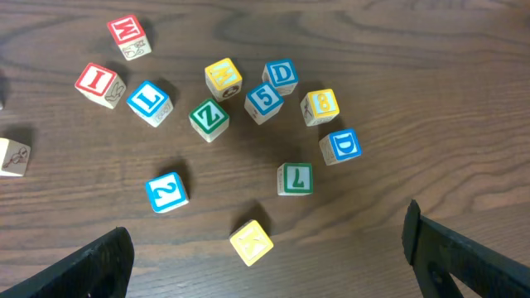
In a NumPy image array indexed as img[row, col] with row 0 at the top, is the row index of the yellow cube turned cornerwise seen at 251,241 smaller than that of the blue-edged cube seen at 164,187?
no
Which way should a wrist camera swing, left or right, to re-center its view from the blue-edged cube seen at 164,187 to the yellow cube turned cornerwise?
right
If this photo were flipped horizontally, which side of the yellow cube turned cornerwise would the blue-edged cube seen at 164,187 appear on, right or left?
right
If someone viewed this photo upside down, would the yellow cube turned cornerwise look higher than the blue-edged cube seen at 164,187 to them?
yes
